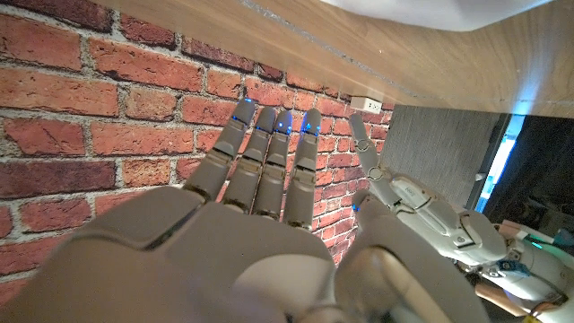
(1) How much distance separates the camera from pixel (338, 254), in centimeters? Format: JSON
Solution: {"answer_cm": 114.4}
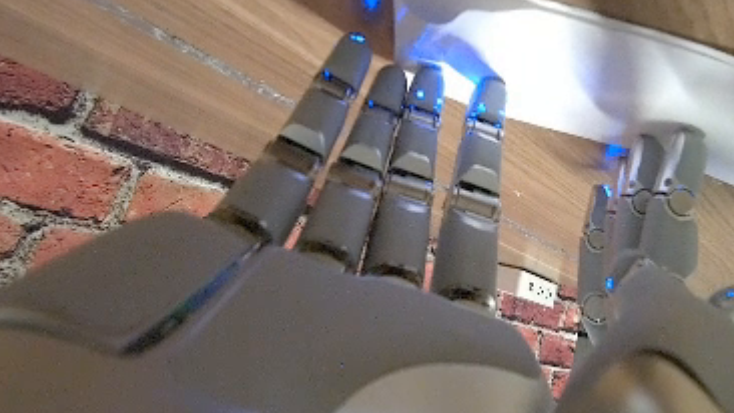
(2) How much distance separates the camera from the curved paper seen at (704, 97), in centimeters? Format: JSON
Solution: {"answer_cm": 12.3}
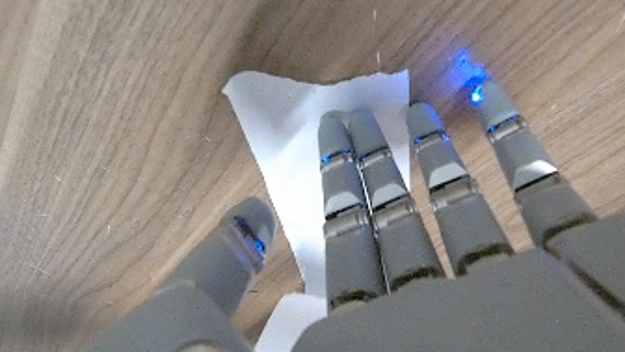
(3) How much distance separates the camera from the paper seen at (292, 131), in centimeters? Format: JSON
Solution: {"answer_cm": 16.9}
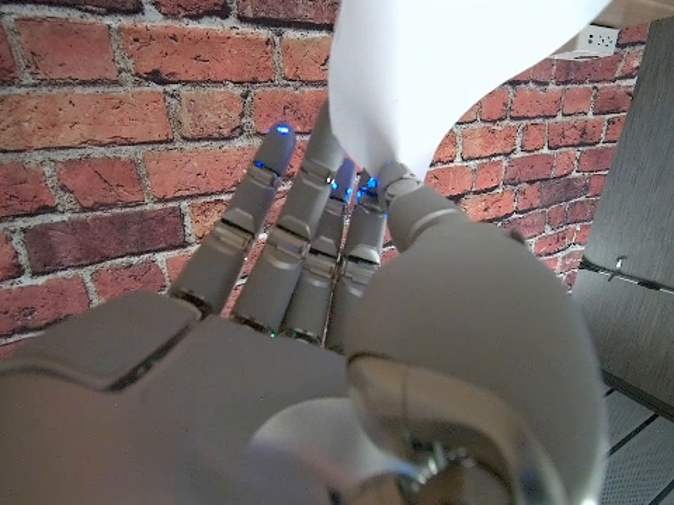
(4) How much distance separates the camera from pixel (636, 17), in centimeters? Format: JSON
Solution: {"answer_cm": 62.8}
